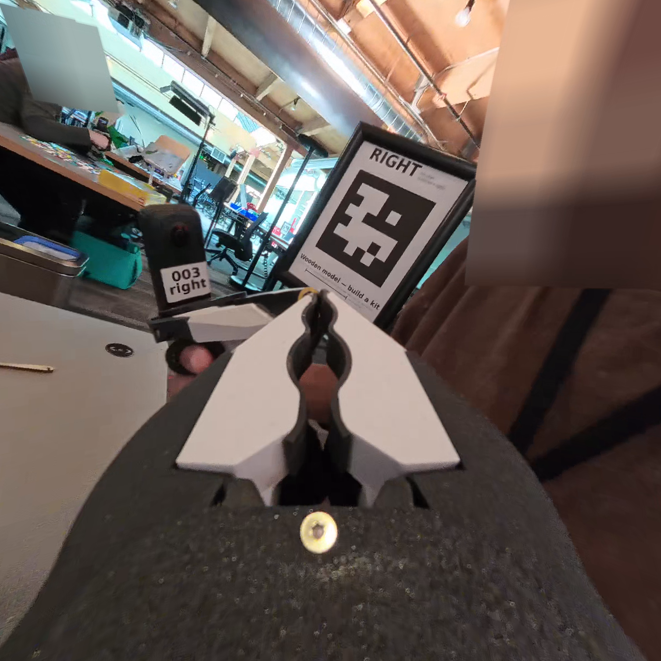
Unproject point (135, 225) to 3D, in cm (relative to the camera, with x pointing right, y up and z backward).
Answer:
(-101.3, 54.7, -151.0)

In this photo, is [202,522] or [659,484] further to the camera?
[659,484]

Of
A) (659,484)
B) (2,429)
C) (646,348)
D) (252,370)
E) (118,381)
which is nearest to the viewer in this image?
(252,370)

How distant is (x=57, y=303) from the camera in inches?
45.45

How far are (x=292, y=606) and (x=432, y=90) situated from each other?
4738 millimetres

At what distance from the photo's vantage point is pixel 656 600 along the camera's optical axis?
0.160m

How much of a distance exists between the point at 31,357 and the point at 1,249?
1.094 meters

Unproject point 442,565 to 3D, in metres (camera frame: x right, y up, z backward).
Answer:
(0.017, -0.036, -0.047)

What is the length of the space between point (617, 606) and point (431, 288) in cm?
26.5

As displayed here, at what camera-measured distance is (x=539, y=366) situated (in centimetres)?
22.3

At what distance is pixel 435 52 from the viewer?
10.582 feet

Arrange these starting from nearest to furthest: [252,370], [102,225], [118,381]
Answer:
[252,370] < [118,381] < [102,225]

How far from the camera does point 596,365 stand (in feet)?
0.668

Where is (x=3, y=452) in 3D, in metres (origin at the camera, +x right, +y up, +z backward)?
(-0.255, -0.095, -0.227)

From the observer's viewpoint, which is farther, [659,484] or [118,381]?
[118,381]

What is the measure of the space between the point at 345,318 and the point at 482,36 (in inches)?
164.94

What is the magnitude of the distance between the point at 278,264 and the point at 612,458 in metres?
0.517

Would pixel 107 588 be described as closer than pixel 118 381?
Yes

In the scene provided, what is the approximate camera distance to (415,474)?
0.064 m

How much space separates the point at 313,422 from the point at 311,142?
12.228ft

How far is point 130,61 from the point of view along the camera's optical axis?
4564mm

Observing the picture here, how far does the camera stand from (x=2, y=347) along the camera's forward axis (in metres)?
0.311

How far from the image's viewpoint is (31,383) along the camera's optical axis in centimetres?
29.1
